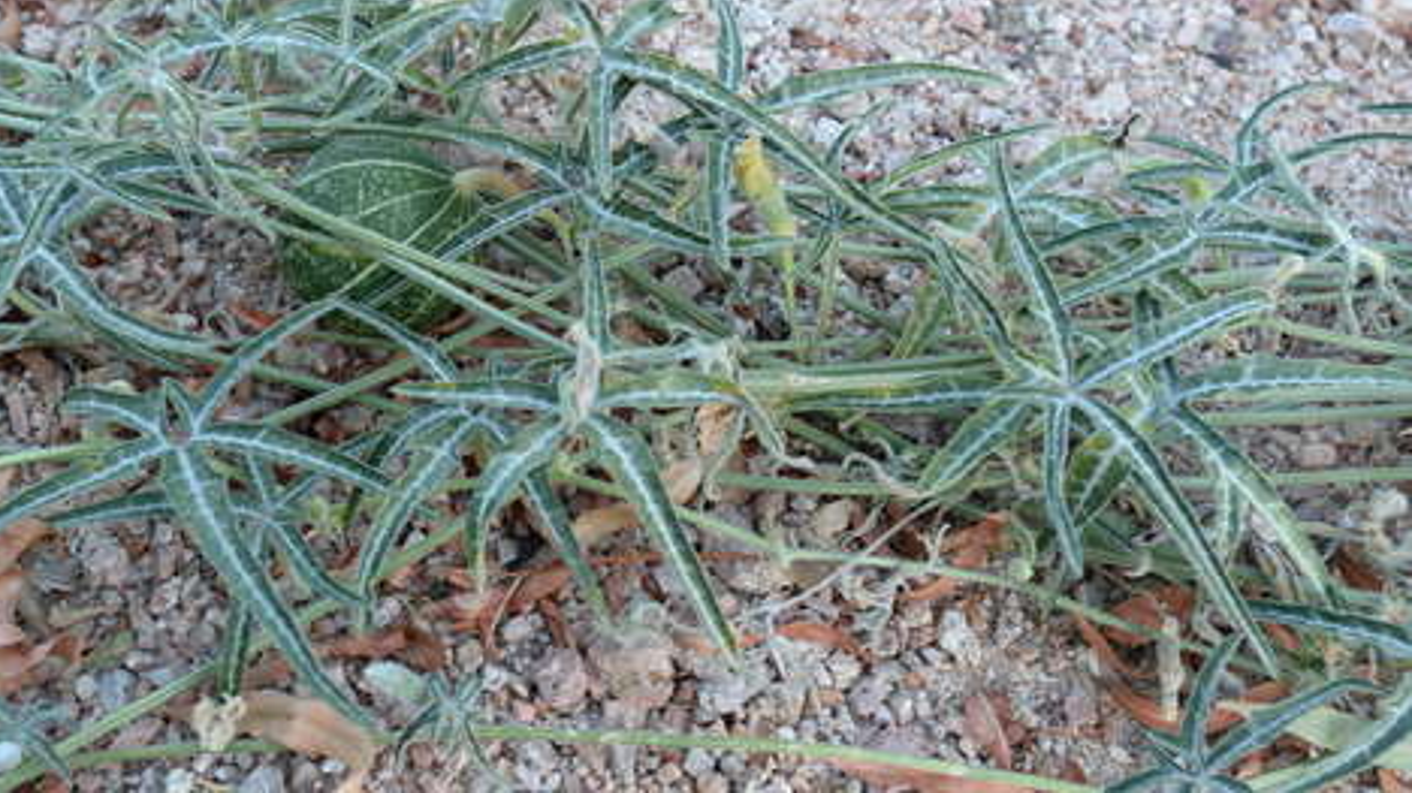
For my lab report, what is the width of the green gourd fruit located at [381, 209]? About 75 millimeters.
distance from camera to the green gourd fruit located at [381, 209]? Maybe 924 millimeters.
